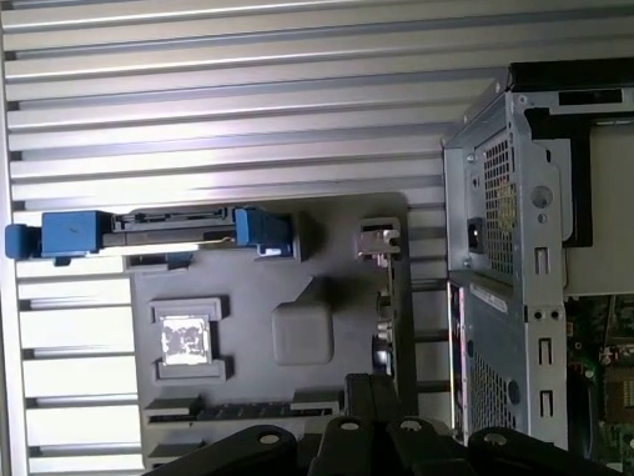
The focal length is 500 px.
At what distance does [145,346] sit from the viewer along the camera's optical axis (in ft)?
1.260

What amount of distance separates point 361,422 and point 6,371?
1.287ft

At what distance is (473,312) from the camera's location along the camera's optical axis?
0.289 meters

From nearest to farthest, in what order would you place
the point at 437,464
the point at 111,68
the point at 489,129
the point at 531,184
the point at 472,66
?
1. the point at 437,464
2. the point at 531,184
3. the point at 489,129
4. the point at 472,66
5. the point at 111,68

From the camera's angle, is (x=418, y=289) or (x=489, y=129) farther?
(x=418, y=289)

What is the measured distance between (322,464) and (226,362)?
294mm

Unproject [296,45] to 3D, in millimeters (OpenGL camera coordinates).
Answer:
(-16, 148, -380)

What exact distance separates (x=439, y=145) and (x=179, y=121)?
0.203m

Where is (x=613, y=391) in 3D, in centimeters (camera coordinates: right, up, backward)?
(21.7, -11.3, -35.1)

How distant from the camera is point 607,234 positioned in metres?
0.213

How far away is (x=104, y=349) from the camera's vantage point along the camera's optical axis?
397mm

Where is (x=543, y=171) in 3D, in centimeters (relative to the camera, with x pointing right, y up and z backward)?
(9.4, 2.8, -20.1)

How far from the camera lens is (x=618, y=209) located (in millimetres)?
213

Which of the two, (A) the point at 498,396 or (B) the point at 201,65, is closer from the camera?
(A) the point at 498,396

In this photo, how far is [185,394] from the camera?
383 millimetres

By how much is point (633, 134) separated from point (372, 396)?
0.171 metres

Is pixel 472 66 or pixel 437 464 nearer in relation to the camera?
pixel 437 464

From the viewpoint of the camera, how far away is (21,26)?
399mm

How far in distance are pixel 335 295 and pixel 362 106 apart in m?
0.145

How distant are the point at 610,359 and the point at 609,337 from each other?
16 millimetres

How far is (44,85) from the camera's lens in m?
0.398

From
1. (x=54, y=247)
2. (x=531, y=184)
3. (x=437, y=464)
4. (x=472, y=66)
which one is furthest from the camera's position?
(x=472, y=66)

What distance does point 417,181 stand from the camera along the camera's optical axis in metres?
0.374
